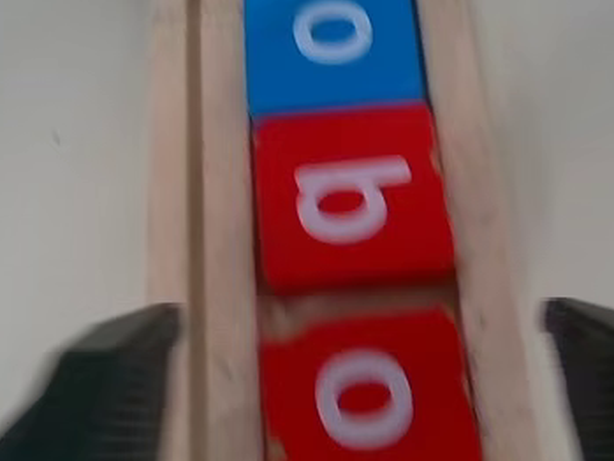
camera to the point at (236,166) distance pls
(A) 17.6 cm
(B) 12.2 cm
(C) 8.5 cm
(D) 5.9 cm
B
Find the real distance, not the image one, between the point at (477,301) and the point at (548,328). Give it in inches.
0.5 in
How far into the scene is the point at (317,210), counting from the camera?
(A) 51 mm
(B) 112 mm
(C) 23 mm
B
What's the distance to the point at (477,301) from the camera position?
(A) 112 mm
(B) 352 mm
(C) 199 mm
A
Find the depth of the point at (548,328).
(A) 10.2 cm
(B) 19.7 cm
A
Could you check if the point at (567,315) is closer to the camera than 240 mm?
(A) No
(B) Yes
B
